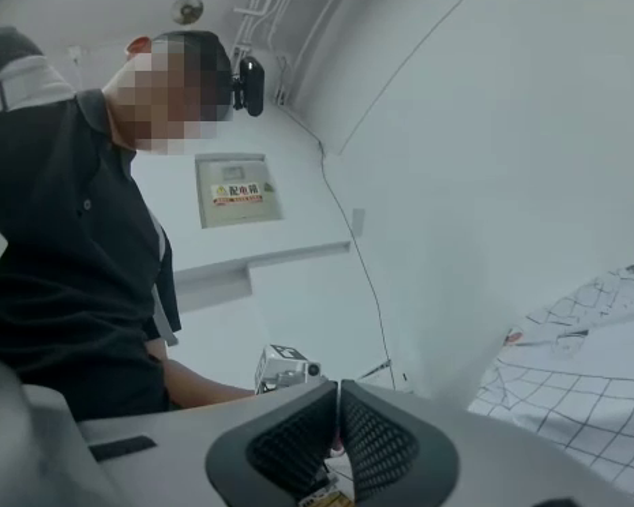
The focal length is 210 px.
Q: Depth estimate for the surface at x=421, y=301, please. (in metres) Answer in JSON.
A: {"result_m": 0.98}
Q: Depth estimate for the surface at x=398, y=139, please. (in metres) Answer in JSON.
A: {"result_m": 1.05}
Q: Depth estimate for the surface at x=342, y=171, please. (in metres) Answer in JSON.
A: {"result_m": 1.43}
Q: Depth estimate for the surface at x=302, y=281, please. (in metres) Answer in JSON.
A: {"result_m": 1.16}
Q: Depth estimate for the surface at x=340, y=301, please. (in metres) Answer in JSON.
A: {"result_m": 1.18}
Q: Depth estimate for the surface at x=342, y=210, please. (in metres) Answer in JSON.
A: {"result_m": 1.42}
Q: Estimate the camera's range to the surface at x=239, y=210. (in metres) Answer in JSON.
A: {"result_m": 1.20}
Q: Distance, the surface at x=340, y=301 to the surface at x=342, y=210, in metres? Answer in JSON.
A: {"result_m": 0.63}
